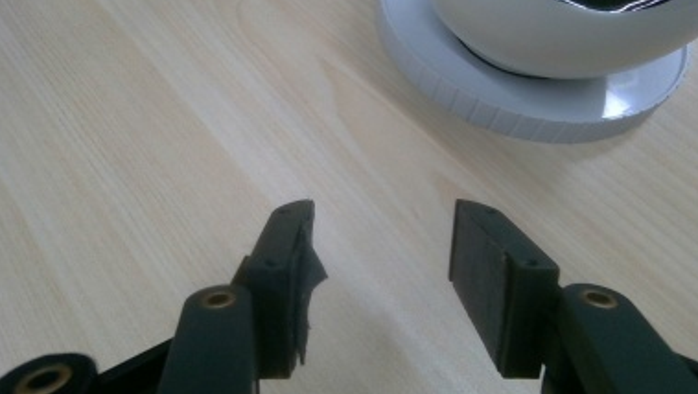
the stand at [529, 94] depth from viewpoint: 18.8 cm.
depth order the point at [312, 330] vs the point at [387, 170] - farther: The point at [387, 170].
distance camera to the point at [203, 254]: 15.5 cm.
the point at [581, 197] depth value: 18.0 cm.
the point at [568, 45] depth value: 14.8 cm.
